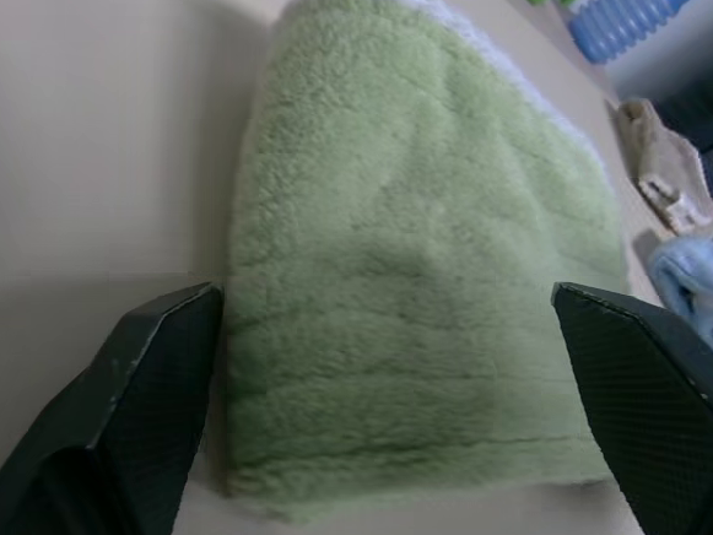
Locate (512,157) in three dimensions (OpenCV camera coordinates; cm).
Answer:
(4.7, -3.3, 14.7)

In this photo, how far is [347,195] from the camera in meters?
0.102

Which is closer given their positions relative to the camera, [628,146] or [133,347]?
[133,347]

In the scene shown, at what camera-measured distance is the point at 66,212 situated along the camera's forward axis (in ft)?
0.276

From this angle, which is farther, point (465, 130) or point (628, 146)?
point (628, 146)

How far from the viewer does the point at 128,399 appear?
0.201ft

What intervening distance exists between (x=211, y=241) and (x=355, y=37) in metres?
0.056

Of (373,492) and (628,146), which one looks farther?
(628,146)

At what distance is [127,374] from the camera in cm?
6.2

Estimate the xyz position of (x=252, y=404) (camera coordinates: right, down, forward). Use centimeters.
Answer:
(-1.8, 2.3, 8.2)

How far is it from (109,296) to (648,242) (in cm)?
43.8

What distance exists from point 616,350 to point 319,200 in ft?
0.196

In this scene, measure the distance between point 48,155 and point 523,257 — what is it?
10.9 centimetres

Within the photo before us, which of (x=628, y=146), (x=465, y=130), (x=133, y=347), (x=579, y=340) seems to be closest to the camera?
(x=133, y=347)

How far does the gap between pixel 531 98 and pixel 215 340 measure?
0.432 feet

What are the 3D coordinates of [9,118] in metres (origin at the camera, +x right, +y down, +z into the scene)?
(-0.062, -0.027, 0.084)

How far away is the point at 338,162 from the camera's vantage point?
4.00 inches

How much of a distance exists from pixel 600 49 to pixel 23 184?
2.266 ft

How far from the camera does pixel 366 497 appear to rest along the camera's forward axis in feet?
0.275

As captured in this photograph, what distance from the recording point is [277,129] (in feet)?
0.332

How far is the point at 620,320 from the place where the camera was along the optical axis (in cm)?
7.9

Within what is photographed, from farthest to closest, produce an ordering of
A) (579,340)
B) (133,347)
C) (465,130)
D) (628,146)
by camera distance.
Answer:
(628,146) → (465,130) → (579,340) → (133,347)

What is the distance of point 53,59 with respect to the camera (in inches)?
3.71
